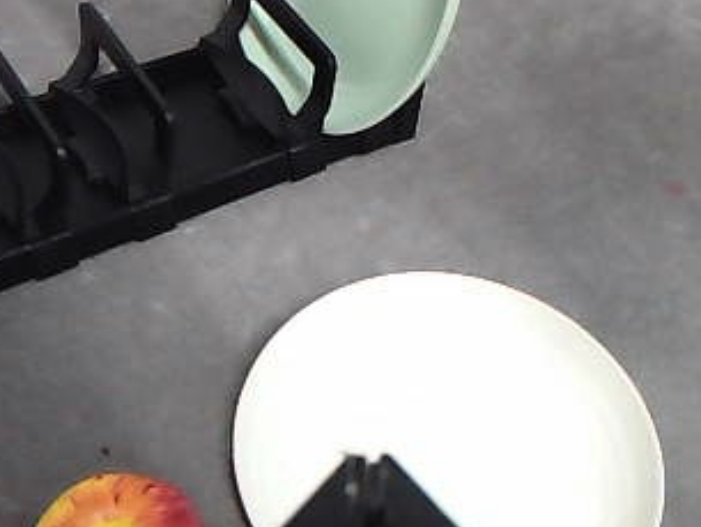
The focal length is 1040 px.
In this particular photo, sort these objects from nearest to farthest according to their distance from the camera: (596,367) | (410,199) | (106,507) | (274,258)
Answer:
(106,507) < (596,367) < (274,258) < (410,199)

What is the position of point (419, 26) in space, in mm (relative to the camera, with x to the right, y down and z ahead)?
(37, -128, 566)

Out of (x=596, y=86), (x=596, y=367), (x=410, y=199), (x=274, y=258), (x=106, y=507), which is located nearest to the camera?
(x=106, y=507)

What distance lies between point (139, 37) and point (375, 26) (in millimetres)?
176

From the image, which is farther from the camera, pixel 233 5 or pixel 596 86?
pixel 596 86

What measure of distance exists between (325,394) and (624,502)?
0.152 meters

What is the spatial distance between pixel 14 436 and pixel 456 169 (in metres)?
0.300

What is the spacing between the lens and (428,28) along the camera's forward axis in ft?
1.827

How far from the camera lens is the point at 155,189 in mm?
573

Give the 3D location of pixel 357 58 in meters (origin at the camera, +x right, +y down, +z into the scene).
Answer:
(0.004, -0.120, 0.613)

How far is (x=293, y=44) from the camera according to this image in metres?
0.655

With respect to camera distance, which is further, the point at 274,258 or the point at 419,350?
the point at 274,258

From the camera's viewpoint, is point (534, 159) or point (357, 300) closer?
point (357, 300)

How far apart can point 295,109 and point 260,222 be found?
0.250 ft

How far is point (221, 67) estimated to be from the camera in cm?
64.5

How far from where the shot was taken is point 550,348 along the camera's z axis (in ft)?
1.771

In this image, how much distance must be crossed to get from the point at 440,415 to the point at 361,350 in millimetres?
52

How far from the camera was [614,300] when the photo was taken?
0.584 meters

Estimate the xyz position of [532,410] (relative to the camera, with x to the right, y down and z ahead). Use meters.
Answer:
(0.091, 0.074, 0.522)

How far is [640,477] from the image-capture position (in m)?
0.493

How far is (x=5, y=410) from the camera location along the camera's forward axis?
50.1cm

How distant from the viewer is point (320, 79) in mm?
587

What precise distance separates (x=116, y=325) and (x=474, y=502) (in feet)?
0.665
